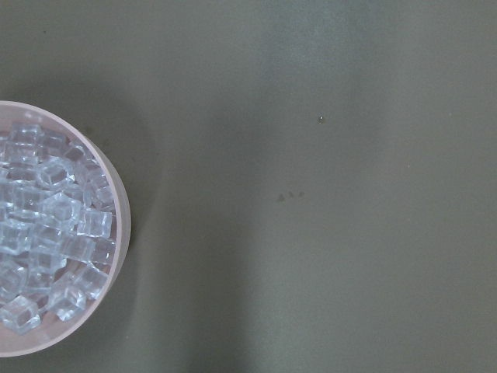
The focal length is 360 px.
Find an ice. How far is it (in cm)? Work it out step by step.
Position in the image: (19, 316)
Endpoints: (12, 301), (30, 330)
Span in the image = sqrt((30 - 12)^2 + (330 - 301)^2) = 34 px
True span: about 3.0 cm
Distance from the camera = focal length * true span / span in the image = 360 * 3.0 / 34 = 31.8 cm
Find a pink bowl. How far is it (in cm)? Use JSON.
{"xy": [52, 330], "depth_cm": 30.0}
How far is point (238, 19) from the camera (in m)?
0.366
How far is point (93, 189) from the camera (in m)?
0.315
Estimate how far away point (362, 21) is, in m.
0.360
